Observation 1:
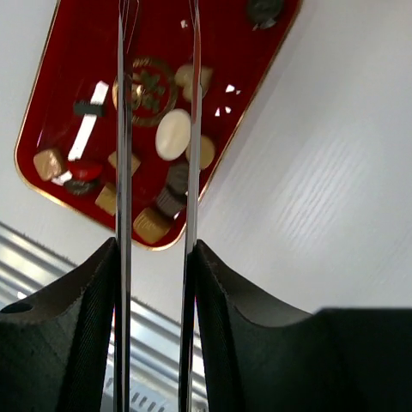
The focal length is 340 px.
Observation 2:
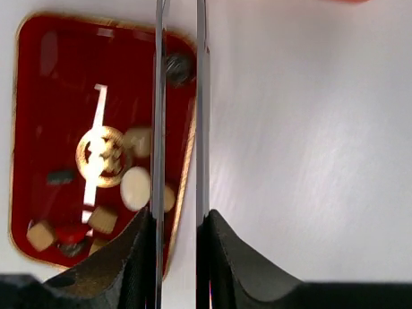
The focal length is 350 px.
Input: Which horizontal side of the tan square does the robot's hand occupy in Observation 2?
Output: Right
